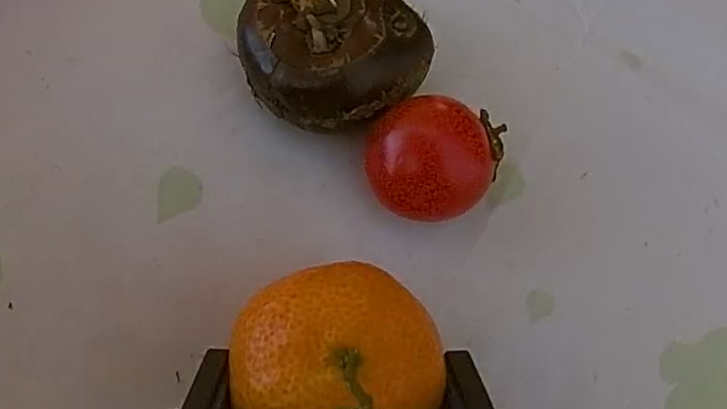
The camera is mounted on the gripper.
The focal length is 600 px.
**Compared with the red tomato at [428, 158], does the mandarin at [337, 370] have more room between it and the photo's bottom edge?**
No.

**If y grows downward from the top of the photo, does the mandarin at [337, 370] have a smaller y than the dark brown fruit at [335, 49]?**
No.

